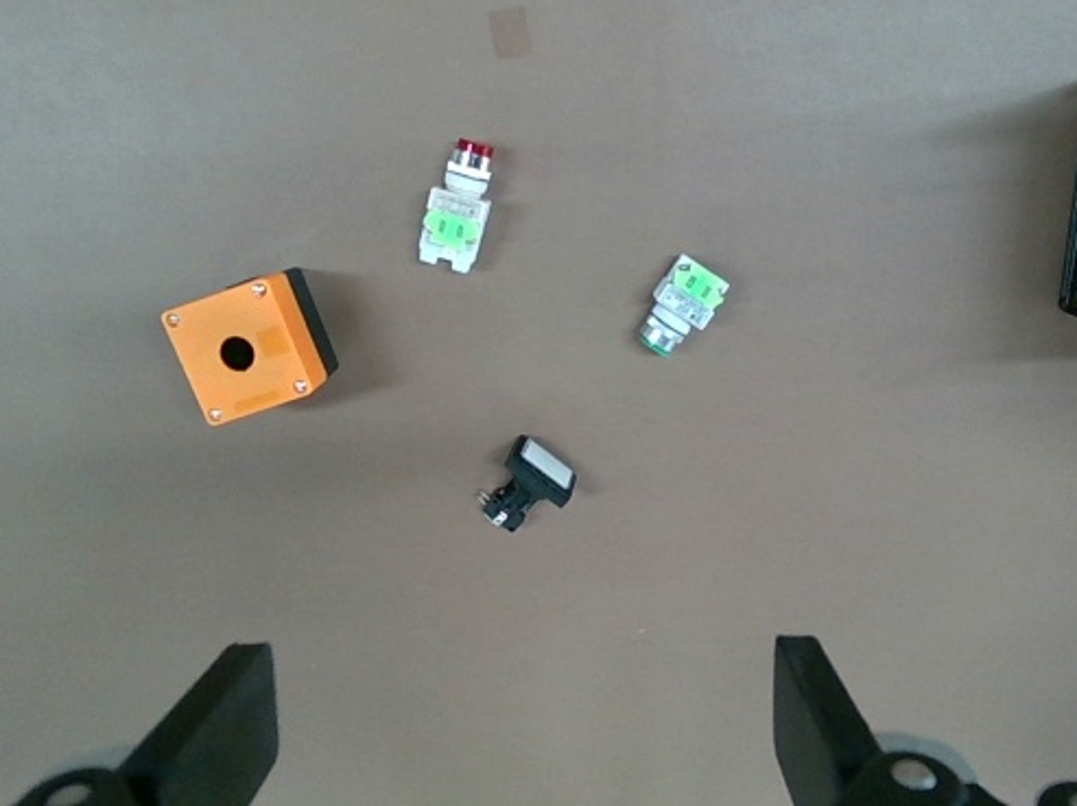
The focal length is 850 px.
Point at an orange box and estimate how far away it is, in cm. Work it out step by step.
Location: (254, 346)
Edge pixels: (185, 372), (322, 322)
Size in the image = √((322 − 185)² + (372 − 322)²) = 146 px
Physical size ≈ 8.9 cm
Depth = focal length × physical size ÷ size in the image = 850 × 8.9 ÷ 146 = 51.8 cm
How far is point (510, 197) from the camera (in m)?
0.563
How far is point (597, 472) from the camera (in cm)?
60.4
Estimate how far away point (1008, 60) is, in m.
0.547
